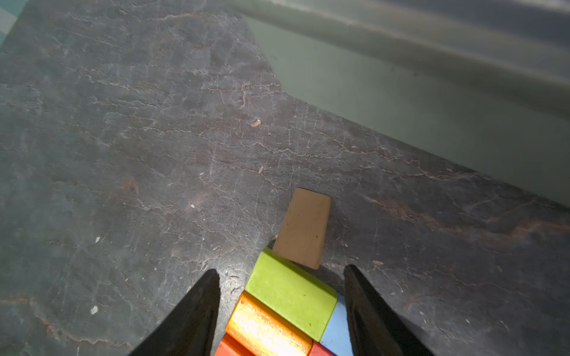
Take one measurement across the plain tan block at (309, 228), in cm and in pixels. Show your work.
Physical size: about 3.1 cm
Edges: (283, 219), (324, 233)
Size in pixels = sqrt((324 - 283)^2 + (233 - 219)^2) = 43 px
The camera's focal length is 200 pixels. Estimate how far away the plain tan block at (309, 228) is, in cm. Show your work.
Distance = focal length * physical size / size in pixels = 200 * 3.1 / 43 = 14.4 cm
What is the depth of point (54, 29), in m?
0.25
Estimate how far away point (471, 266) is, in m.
0.13
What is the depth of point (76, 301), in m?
0.19
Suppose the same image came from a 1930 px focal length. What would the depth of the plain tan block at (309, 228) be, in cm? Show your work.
Distance = focal length * physical size / size in pixels = 1930 * 3.1 / 43 = 139.1 cm
